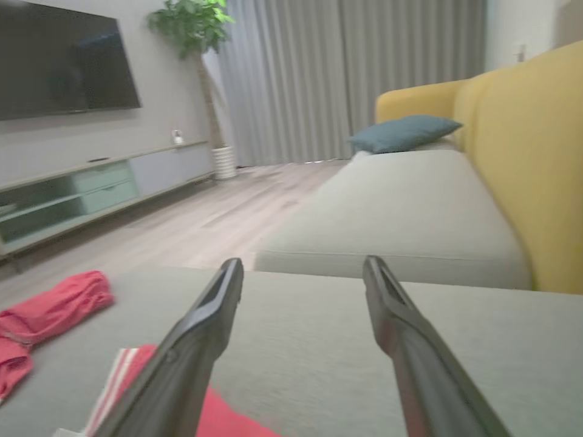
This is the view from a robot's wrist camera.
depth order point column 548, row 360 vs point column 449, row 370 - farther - Point column 548, row 360
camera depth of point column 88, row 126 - 251.0 centimeters
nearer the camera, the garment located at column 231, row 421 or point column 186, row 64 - The garment located at column 231, row 421
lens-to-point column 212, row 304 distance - 8.5 centimeters
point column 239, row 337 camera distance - 33.5 centimeters
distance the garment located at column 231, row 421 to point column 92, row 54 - 308.1 centimeters
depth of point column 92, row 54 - 245.7 centimeters
